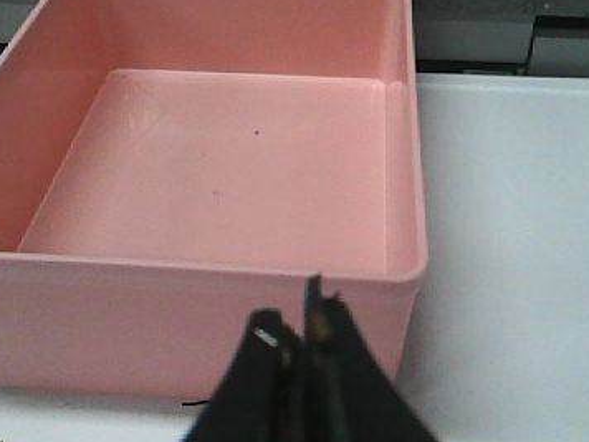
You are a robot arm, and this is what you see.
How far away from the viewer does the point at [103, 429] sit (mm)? 409 millimetres
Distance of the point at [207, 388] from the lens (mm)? 409 millimetres
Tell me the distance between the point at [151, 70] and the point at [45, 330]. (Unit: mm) 305 millimetres
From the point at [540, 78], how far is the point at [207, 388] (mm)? 376 millimetres
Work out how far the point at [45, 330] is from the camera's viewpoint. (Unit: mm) 384 millimetres
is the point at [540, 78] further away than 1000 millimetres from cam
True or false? False
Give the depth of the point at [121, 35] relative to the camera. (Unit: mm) 618 millimetres
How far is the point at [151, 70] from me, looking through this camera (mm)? 637 millimetres
